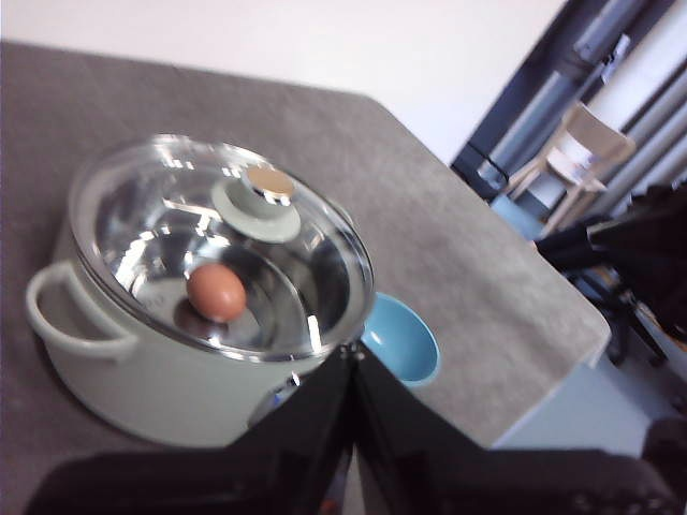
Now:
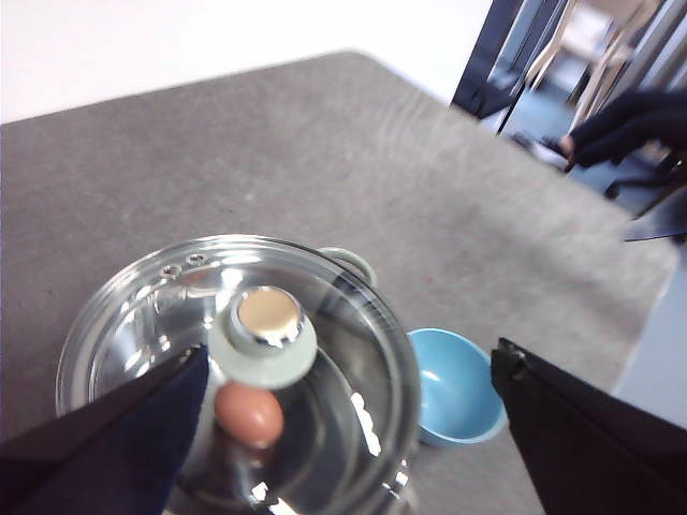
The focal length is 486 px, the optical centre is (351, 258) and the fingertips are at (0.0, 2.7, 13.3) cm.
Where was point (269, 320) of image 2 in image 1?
[268, 185]
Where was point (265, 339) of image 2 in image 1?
[263, 193]
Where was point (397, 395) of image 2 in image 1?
[353, 302]
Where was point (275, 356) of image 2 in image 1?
[263, 220]
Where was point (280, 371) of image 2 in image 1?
[266, 231]
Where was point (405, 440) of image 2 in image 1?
[354, 328]
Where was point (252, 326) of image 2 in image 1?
[255, 183]
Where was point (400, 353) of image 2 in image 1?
[363, 273]
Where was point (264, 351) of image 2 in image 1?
[258, 207]
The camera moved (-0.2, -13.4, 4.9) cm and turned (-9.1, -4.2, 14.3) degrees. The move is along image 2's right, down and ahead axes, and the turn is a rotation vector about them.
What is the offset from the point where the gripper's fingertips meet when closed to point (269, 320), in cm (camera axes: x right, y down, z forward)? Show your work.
Match in image 1: (268, 185)
Lens distortion: small
With the camera's turn undone = (268, 185) rotated by (9.1, 4.2, -14.3) degrees = (276, 125)
Shift in y = 125 − 320 = -195 px
Pixels from centre = 125 − 258 = -133 px
Depth = (focal length × move down − pixels from centre × move ahead) / shift = (486 × (-13.4) − (-133) × 4.9) / (-195) = (-6512.4 − (-651.7)) / (-195) = -5860.7 / (-195) = 30.1 cm
Right of the camera = (x − centre x) × depth / focal length = (269 − 351) × 30.1 / 486 = -5.1 cm
Down from the camera = (y − centre y) × depth / focal length = (320 − 258) × 30.1 / 486 = 3.8 cm
From the fingertips = (right, down, depth) − fingertips = (-5.1, 3.8, 30.1) − (0.0, 2.7, 13.3) = (-5.1, 1.1, 16.8) cm
Between the fingers? no
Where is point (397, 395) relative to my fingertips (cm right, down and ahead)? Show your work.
Match in image 1: (353, 302)
Lens distortion: small
With the camera's turn undone = (353, 302) rotated by (9.1, 4.2, -14.3) degrees = (390, 219)
Shift in y = 219 − 395 = -176 px
Pixels from centre = 219 − 258 = -39 px
Depth = (focal length × move down − pixels from centre × move ahead) / shift = (486 × (-13.4) − (-39) × 4.9) / (-176) = (-6512.4 − (-191.1)) / (-176) = -6321.3 / (-176) = 35.9 cm
Right of the camera = (x − centre x) × depth / focal length = (397 − 351) × 35.9 / 486 = 3.4 cm
Down from the camera = (y − centre y) × depth / focal length = (395 − 258) × 35.9 / 486 = 10.1 cm
From the fingertips = (right, down, depth) − fingertips = (3.4, 10.1, 35.9) − (0.0, 2.7, 13.3) = (3.4, 7.4, 22.6) cm
Between the fingers? no
